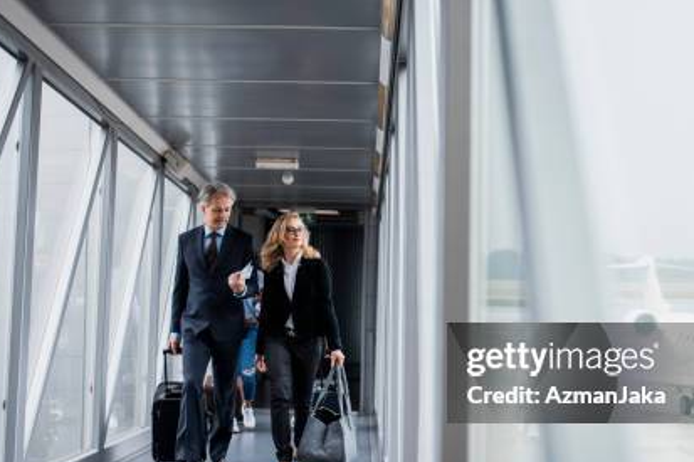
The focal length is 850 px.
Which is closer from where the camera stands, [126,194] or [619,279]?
[619,279]

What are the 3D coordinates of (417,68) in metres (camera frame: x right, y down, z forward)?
(0.22, -0.51, 2.67)

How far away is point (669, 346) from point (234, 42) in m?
3.96

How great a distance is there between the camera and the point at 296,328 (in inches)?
192

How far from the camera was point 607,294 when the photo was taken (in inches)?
32.8

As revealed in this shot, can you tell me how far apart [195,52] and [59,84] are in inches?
30.7

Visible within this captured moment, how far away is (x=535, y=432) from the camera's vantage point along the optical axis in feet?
3.72

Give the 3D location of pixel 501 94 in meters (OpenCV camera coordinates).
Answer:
(0.25, -0.22, 1.37)

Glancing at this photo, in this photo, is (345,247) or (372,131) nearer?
(372,131)

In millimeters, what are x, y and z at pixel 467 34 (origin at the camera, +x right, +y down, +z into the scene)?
(214, -347, 1505)

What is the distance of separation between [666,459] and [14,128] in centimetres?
401

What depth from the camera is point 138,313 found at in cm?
679

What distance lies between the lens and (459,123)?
150 cm

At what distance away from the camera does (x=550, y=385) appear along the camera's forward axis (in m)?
1.10

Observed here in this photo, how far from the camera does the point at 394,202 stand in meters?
4.83

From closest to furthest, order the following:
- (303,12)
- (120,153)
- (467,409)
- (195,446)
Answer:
1. (467,409)
2. (303,12)
3. (195,446)
4. (120,153)

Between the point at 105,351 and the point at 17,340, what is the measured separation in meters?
1.57

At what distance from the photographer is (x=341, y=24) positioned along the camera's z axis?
162 inches

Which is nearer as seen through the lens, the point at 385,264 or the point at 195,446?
the point at 195,446

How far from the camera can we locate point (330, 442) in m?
4.57

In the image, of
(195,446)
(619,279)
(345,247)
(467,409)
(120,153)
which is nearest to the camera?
(619,279)

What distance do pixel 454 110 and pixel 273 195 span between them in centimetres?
825

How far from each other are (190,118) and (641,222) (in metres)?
5.57
